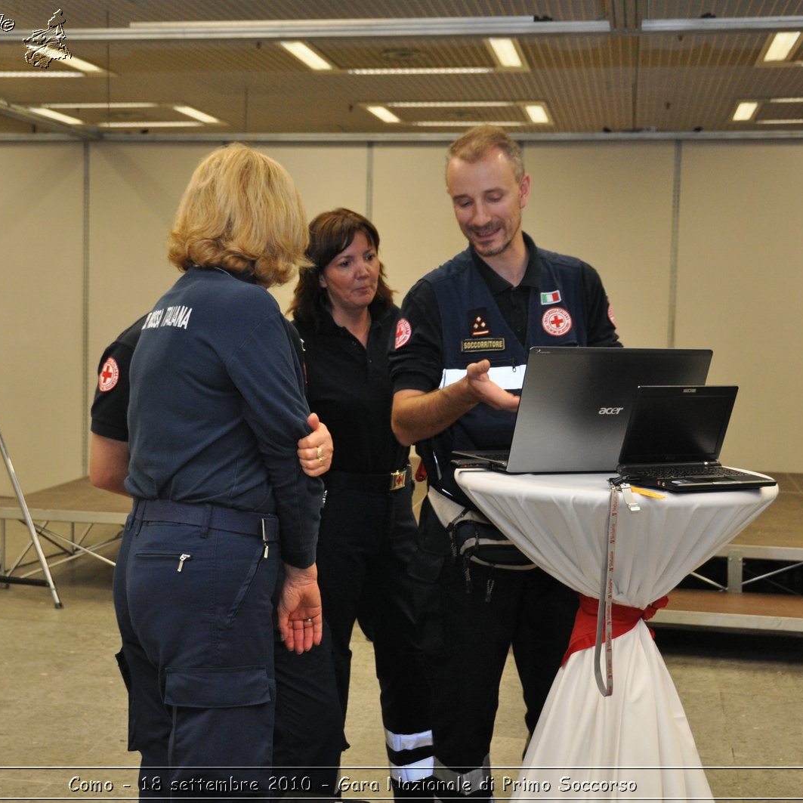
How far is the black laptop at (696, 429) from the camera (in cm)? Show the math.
Edge pixels: (610, 481), (772, 479)
Real span ~ 31.3 cm
Span in pixels = sqrt((772 - 610)**2 + (481 - 479)**2) = 162 px
Focal length ~ 1020 px
Depth = focal length * real span / span in pixels = 1020 * 31.3 / 162 = 197.1 cm
